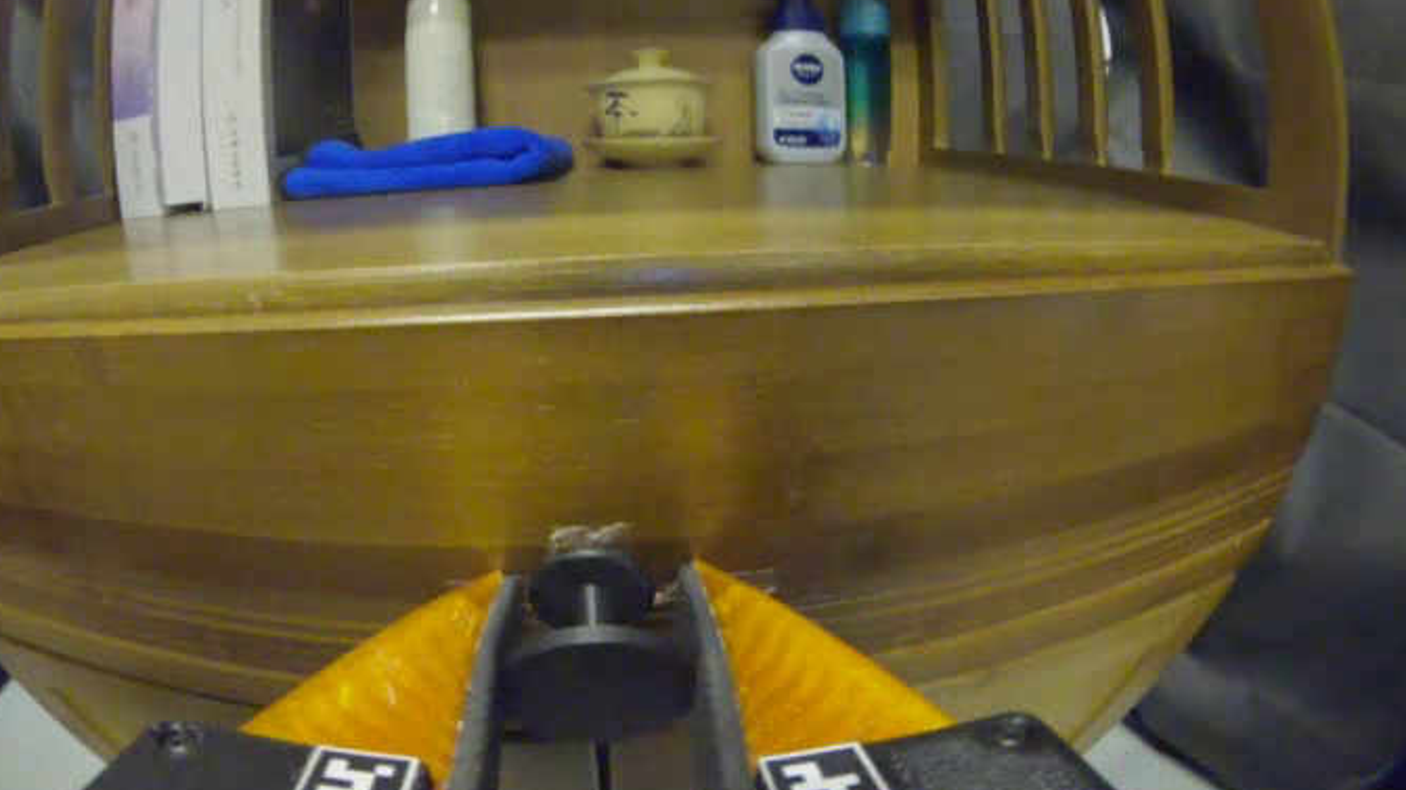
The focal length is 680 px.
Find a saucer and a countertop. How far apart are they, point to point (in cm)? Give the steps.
Saucer: pixel (652, 149), depth ~ 38.5 cm
Countertop: pixel (591, 250), depth ~ 13.2 cm
Offset across the image ~ 9.9 cm
Depth offset = 38.5 - 13.2 = 25.3 cm
Distance = sqrt(offset across the image**2 + depth offset**2) = sqrt(9.9**2 + 25.3**2) = 27.2 cm
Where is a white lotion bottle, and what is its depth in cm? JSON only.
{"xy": [797, 82], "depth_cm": 40.8}
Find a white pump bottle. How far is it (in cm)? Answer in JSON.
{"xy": [436, 38], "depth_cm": 38.7}
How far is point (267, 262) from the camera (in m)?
0.137
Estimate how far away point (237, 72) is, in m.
0.285
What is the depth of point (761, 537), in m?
0.134
